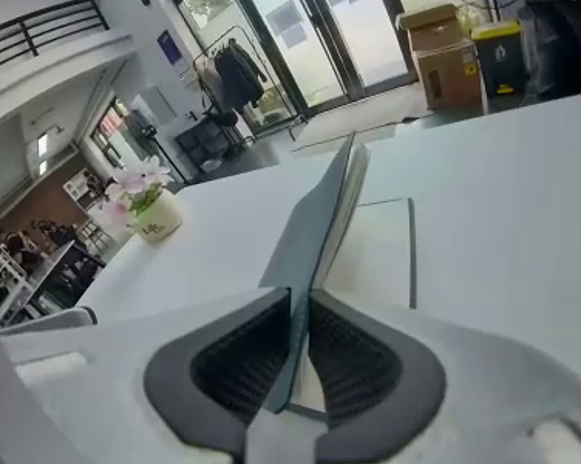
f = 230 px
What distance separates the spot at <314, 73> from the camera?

Roughly 245.0 cm.

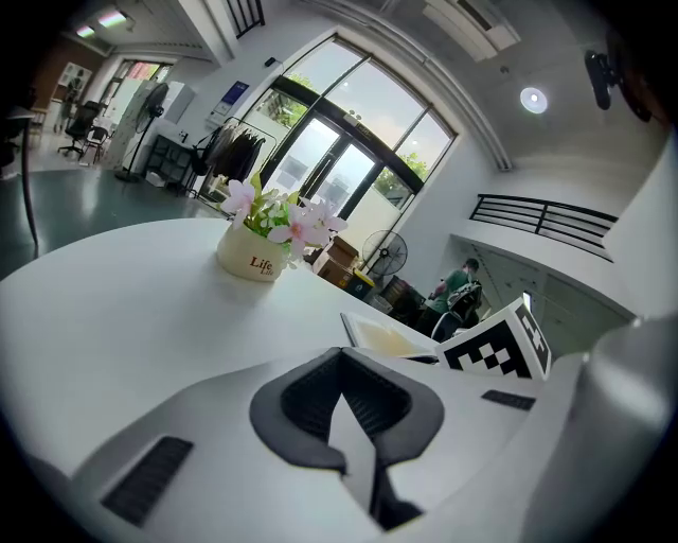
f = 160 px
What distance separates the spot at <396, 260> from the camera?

Roughly 304.1 cm.

